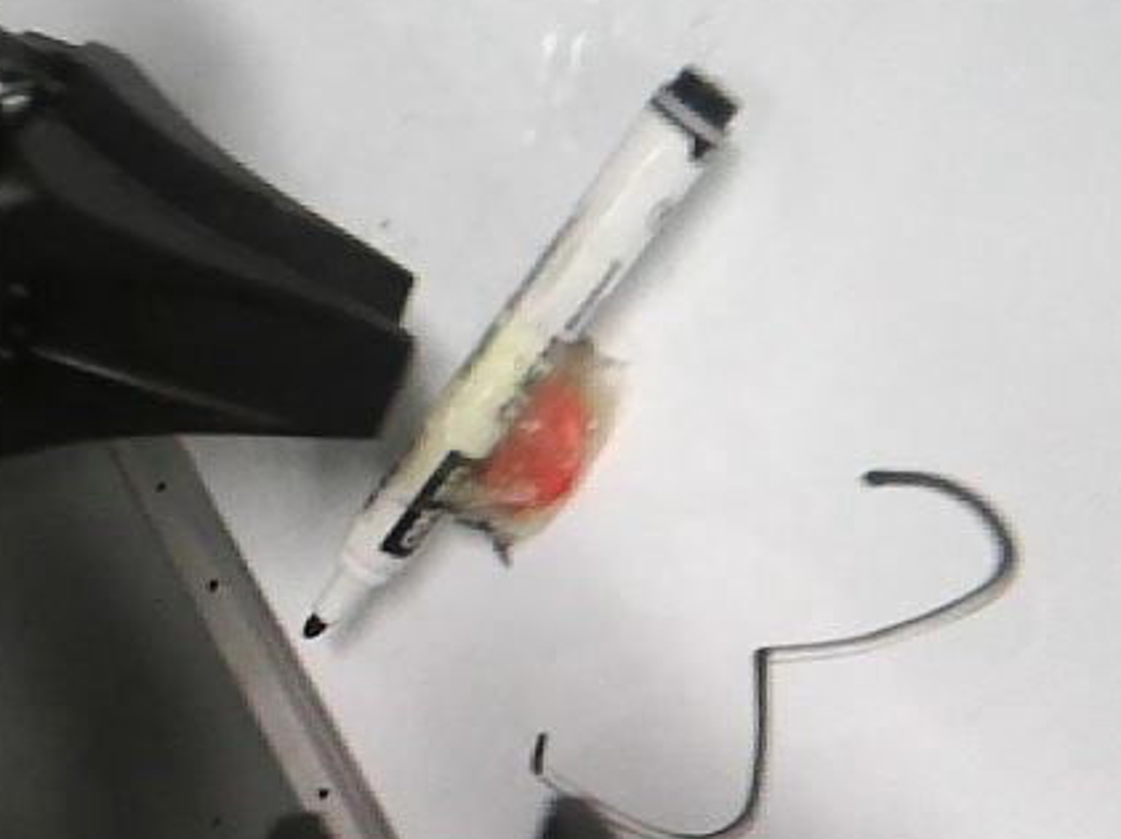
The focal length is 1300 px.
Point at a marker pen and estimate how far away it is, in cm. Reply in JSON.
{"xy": [680, 126], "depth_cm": 23.8}
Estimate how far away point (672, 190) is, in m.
0.24
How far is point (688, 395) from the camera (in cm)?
26.1
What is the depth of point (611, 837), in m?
0.10
